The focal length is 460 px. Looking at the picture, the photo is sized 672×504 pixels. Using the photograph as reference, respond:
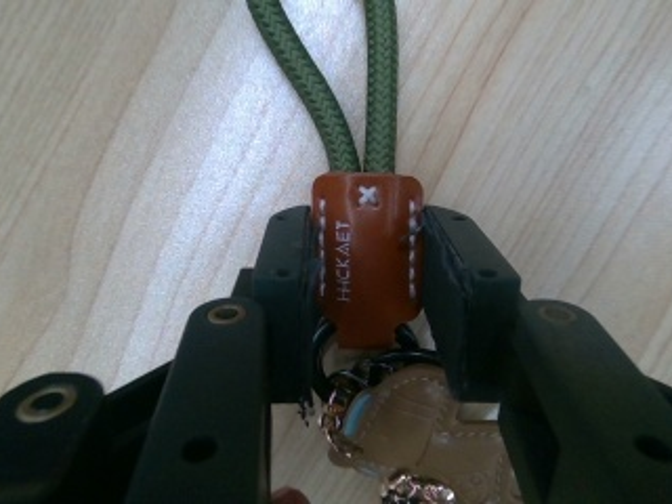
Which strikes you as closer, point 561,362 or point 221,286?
point 561,362

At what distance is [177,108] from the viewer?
111 mm

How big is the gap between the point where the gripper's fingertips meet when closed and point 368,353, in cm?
2.4

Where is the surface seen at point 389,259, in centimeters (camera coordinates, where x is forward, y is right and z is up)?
(8.9, 1.0, -0.1)

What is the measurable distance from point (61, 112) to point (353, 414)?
0.326 feet

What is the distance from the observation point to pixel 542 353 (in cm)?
6.6

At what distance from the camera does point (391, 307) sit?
0.091m

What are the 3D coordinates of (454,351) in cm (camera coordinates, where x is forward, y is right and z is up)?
(7.9, 2.1, -1.7)

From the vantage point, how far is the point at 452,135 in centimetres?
11.1

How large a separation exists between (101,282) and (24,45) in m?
0.060

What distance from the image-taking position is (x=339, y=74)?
4.25 inches

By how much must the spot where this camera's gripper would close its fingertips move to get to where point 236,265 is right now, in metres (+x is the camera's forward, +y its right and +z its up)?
(0.003, -0.035, -0.001)

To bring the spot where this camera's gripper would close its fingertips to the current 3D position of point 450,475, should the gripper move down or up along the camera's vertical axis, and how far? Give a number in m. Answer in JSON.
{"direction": "down", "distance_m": 0.044}

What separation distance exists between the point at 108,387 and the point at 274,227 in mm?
67

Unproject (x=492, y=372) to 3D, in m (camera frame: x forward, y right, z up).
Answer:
(0.078, 0.027, -0.021)

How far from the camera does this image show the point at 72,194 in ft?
0.372

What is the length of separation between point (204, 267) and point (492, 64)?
8.6 centimetres

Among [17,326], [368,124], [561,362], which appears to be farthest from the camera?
[17,326]

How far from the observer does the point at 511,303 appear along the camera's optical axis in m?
0.074

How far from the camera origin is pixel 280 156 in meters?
0.112

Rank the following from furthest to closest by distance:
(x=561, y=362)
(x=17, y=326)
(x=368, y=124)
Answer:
1. (x=17, y=326)
2. (x=368, y=124)
3. (x=561, y=362)

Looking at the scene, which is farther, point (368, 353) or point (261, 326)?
point (368, 353)

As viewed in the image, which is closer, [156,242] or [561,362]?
[561,362]

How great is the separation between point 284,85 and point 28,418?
86 millimetres

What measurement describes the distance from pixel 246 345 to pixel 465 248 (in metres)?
0.041

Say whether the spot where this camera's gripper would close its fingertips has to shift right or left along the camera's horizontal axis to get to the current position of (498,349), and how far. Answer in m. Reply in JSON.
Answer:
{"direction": "right", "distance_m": 0.017}

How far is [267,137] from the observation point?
112mm
